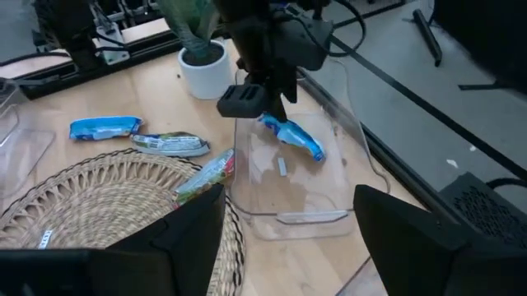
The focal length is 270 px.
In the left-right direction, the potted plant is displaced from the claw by 11.9cm to the left.
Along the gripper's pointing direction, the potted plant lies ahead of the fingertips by 33.7cm.
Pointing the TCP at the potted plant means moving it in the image up.
